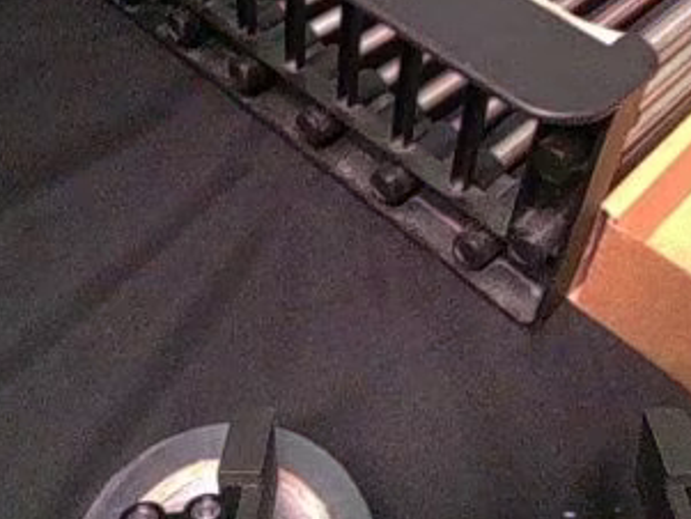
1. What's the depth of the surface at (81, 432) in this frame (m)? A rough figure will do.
Roughly 0.23 m.
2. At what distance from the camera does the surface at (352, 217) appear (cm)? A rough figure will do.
Roughly 27 cm.
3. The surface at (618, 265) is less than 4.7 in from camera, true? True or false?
False.
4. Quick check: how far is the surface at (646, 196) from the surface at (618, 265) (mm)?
Roughly 20 mm.
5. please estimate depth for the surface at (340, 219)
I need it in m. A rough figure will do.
Roughly 0.27 m.
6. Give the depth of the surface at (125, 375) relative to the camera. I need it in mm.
Roughly 235 mm.
